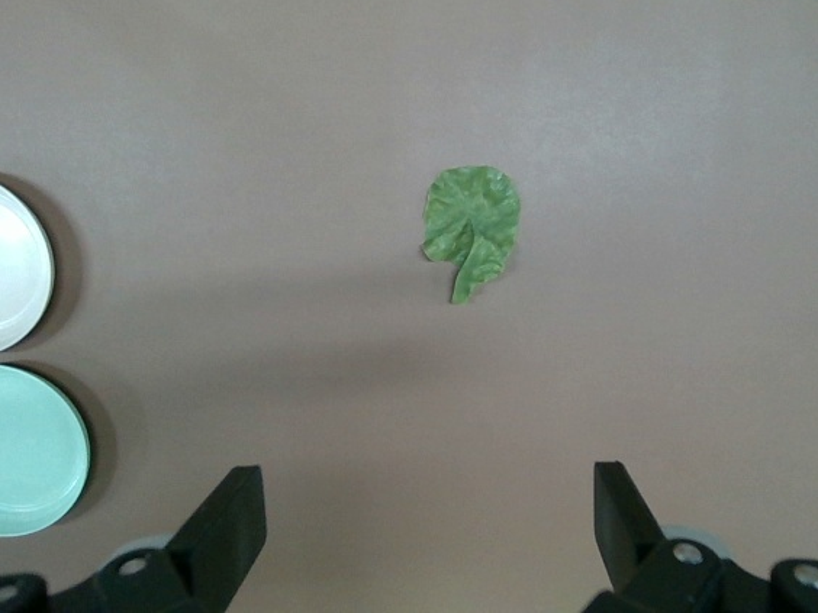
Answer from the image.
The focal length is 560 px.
| end effector approach offset of the leaf | 0.43 metres |
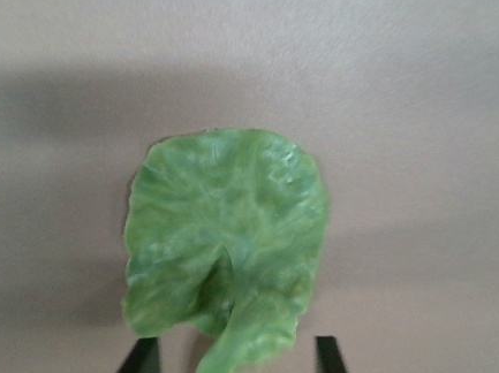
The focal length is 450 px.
| end effector approach offset of the wrinkled green lettuce leaf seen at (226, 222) | 0.04 metres |
